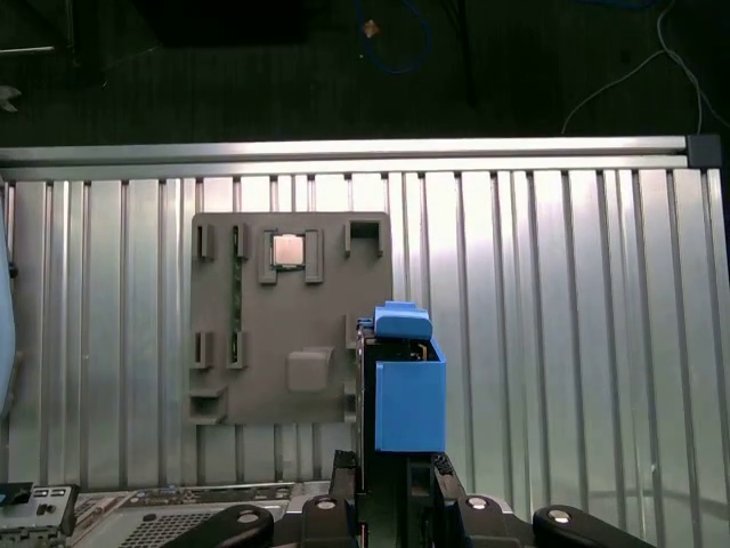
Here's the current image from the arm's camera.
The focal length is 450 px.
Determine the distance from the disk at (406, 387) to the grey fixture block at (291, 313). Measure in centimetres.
35

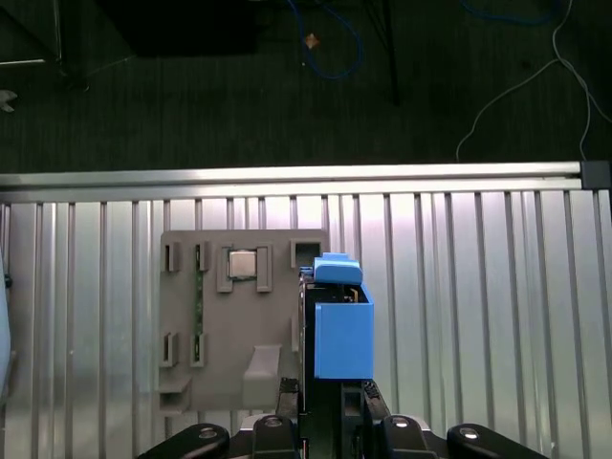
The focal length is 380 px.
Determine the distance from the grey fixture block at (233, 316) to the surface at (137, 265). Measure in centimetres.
13

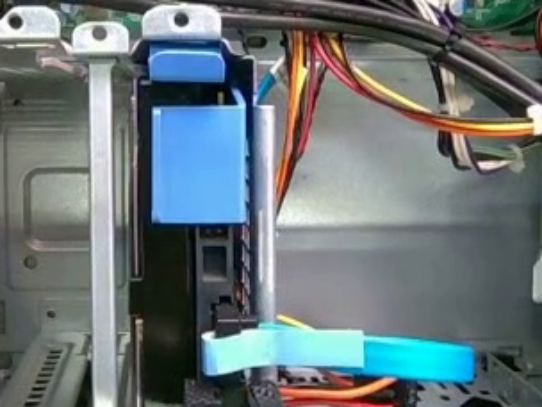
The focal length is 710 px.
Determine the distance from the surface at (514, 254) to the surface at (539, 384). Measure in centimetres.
6

